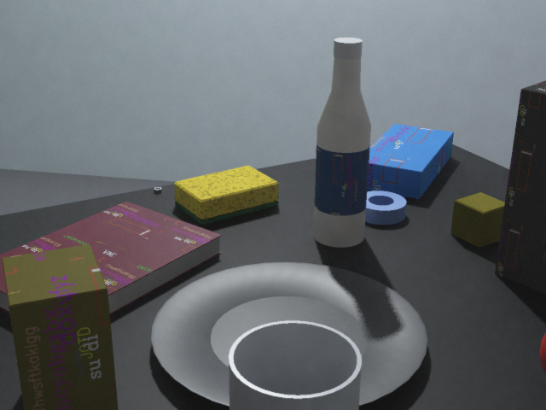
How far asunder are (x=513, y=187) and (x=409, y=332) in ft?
0.650

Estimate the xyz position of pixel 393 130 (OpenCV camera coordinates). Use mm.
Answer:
(181, -112, 1152)

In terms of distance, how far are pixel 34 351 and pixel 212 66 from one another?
2.801 m

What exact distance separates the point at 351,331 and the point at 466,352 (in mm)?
104

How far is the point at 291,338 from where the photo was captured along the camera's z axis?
1.801 ft

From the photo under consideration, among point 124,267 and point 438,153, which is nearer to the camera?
point 124,267

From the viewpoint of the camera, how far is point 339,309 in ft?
2.454

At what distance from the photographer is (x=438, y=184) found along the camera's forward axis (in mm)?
1061

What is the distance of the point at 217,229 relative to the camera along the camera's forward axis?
921mm

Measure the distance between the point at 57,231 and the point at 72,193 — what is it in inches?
101.48

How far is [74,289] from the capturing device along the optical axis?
0.537 m

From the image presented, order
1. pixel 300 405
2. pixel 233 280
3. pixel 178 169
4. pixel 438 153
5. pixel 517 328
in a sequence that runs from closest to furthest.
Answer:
pixel 300 405, pixel 517 328, pixel 233 280, pixel 438 153, pixel 178 169

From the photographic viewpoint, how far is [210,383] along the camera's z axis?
62.5 centimetres

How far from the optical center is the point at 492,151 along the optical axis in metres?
3.192

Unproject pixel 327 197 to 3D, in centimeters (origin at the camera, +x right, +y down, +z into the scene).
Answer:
(6.1, -0.8, 86.1)

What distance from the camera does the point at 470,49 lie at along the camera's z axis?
3.045m
